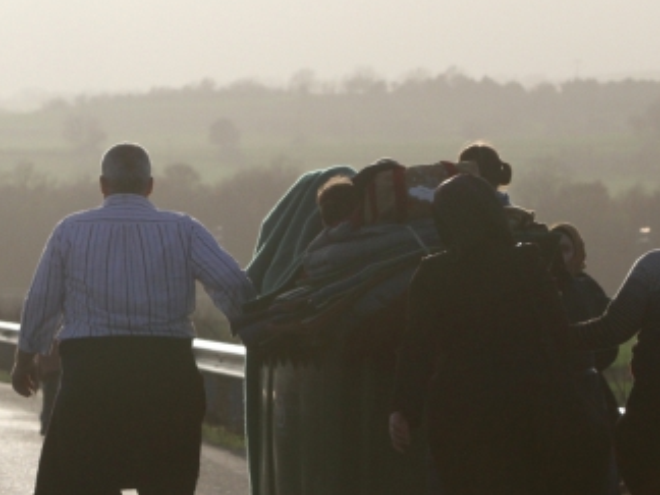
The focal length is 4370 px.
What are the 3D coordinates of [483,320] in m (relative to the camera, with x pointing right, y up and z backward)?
(0.56, -0.27, -15.85)

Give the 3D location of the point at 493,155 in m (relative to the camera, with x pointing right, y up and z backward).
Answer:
(0.68, 0.38, -18.12)

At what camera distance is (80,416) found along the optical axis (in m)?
17.8

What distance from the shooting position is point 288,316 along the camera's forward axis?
17012 millimetres

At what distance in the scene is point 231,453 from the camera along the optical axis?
36028 millimetres

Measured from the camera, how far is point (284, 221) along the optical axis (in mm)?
18575

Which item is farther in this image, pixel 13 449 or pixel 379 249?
pixel 13 449

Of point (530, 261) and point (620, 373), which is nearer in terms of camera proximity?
point (530, 261)

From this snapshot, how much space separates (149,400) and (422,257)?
1.61m

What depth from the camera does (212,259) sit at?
1807 centimetres

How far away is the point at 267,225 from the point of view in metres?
18.9

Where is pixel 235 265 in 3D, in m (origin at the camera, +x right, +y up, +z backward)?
(-0.39, -0.08, -18.02)

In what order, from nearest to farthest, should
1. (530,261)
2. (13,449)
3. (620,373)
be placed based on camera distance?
1. (530,261)
2. (13,449)
3. (620,373)

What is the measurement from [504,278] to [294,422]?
1506 mm

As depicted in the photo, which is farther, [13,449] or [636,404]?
[13,449]

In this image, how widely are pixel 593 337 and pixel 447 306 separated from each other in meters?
0.95

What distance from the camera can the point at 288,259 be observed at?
60.3ft

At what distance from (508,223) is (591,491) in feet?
3.71

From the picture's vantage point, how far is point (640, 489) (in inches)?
671

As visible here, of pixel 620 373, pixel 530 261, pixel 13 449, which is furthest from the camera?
pixel 620 373

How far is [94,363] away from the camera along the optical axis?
17.9 meters

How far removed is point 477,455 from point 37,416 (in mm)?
29441

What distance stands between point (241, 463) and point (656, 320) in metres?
17.3
